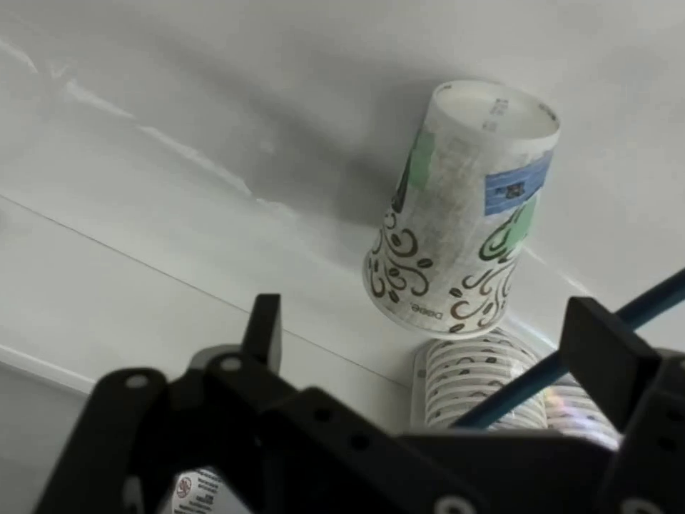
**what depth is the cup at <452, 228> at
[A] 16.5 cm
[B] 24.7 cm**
[B] 24.7 cm

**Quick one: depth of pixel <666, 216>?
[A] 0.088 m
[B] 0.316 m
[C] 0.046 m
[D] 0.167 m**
[B] 0.316 m

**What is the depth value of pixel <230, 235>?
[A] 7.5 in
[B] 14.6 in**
[B] 14.6 in

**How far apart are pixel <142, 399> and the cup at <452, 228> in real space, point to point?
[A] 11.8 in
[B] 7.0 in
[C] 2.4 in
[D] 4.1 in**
[B] 7.0 in

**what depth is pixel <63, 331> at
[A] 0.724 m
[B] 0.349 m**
[B] 0.349 m

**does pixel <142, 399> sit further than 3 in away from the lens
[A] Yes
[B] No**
[A] Yes

